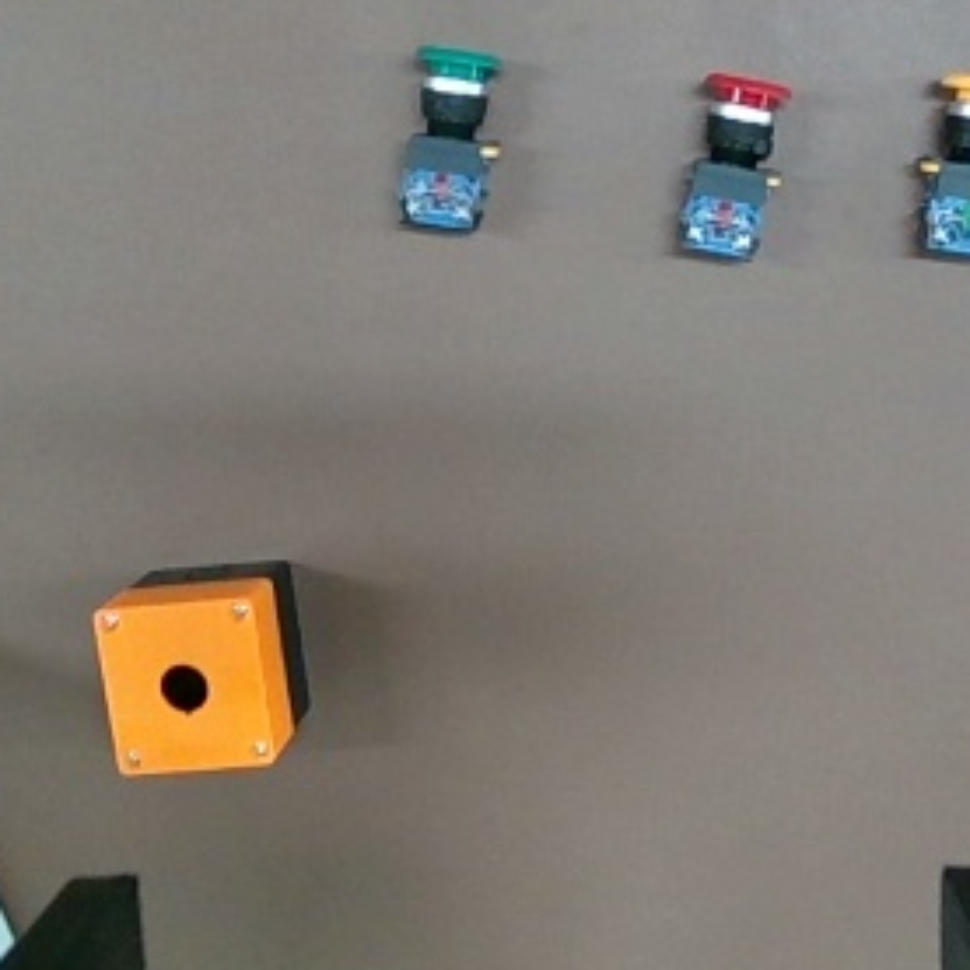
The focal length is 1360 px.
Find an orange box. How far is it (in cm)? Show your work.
Pixel: (197, 649)
Endpoints: (103, 678), (301, 660)
Size in the image = sqrt((301 - 103)**2 + (678 - 660)**2) = 199 px
Real size ~ 8.7 cm
Distance = focal length * real size / size in the image = 1360 * 8.7 / 199 = 59.5 cm
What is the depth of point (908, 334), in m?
0.625
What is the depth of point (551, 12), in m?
0.607
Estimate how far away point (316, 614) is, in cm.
65.5
